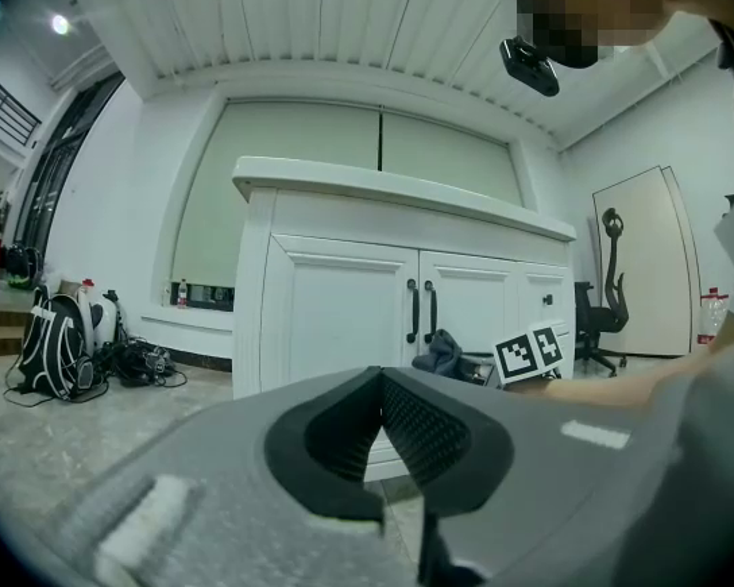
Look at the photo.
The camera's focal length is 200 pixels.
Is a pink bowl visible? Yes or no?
no
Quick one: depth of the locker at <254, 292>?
0.32m
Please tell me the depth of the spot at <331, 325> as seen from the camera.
0.36m
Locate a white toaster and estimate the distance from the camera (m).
I'd need a view that shows the white toaster, and this one doesn't.
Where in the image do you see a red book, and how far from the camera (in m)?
I'd need a view that shows the red book, and this one doesn't.
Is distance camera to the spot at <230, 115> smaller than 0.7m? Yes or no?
no
